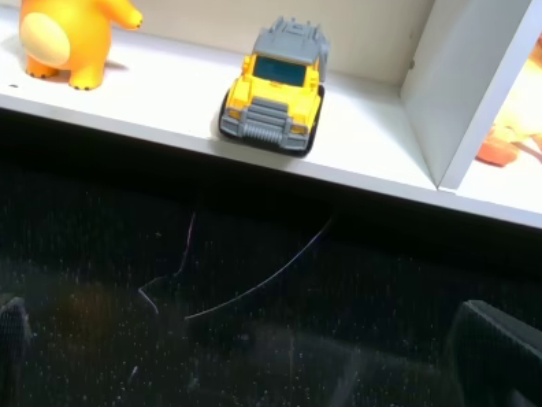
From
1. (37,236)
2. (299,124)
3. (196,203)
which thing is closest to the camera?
(299,124)

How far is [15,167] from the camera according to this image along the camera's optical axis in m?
0.380

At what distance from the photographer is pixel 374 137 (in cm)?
34.4

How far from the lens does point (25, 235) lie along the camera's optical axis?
31.8cm

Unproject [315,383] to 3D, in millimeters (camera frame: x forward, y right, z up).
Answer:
(277, 26, -109)

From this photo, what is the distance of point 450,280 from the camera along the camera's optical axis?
15.43 inches

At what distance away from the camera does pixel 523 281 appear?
0.410 metres

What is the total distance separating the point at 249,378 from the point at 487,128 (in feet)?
0.667

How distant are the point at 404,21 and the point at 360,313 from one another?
26.8cm

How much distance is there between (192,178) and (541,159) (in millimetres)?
289

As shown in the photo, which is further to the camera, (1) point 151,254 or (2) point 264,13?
(2) point 264,13

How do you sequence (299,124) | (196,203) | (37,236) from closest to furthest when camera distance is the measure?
(299,124) < (37,236) < (196,203)

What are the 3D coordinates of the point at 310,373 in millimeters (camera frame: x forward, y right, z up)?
(281, 23, -105)

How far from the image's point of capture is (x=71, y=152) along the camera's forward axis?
42.1cm

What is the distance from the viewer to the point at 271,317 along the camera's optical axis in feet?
1.022

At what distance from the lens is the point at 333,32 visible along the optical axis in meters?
0.433

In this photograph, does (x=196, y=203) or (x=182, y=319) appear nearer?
(x=182, y=319)

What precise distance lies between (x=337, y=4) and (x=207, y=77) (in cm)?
14.5

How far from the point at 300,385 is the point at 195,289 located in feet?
0.314

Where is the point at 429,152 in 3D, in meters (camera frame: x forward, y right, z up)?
(0.325, 0.109, 0.036)

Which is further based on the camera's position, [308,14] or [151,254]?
[308,14]

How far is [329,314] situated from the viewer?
32.7 centimetres

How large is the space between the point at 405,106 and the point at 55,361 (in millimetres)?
340
